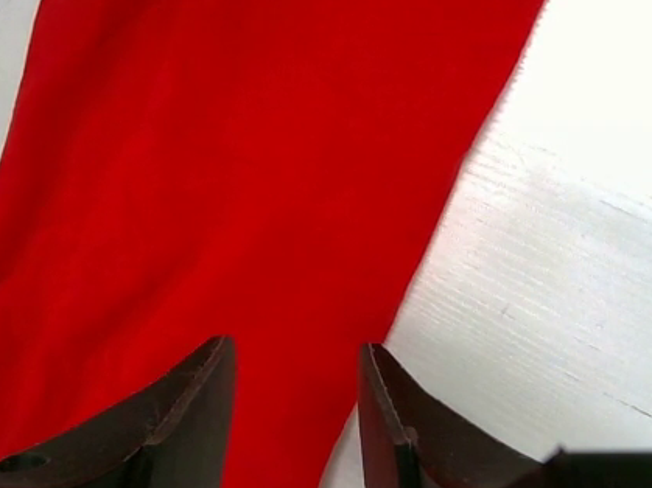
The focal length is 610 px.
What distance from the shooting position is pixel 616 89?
222 mm

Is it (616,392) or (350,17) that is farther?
(350,17)

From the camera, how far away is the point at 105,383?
291 millimetres

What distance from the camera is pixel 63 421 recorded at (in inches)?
11.73

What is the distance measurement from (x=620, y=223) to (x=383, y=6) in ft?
0.401

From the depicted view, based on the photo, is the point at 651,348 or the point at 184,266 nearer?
the point at 651,348

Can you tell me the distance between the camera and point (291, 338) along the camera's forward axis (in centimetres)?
26.2

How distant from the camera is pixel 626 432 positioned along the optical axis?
22.2 centimetres

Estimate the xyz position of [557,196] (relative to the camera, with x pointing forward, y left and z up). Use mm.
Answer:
(229, -86, 17)

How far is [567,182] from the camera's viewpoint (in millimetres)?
227

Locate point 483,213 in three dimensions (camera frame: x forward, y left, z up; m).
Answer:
(0.237, -0.061, 0.011)

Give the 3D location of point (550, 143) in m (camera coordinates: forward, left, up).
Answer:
(0.229, -0.083, 0.037)

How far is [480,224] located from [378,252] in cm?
4.2

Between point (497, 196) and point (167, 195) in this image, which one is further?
point (167, 195)

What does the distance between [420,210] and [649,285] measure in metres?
0.088

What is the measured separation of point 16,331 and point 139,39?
15.7cm

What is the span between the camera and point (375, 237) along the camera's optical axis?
0.821 feet

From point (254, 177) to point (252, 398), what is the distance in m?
0.098

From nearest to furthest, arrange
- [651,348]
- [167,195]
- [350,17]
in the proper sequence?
1. [651,348]
2. [350,17]
3. [167,195]

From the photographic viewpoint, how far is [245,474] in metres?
0.273

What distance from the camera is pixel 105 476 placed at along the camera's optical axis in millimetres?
67

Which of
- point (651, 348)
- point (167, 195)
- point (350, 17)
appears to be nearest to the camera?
point (651, 348)

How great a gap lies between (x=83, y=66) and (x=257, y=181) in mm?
103
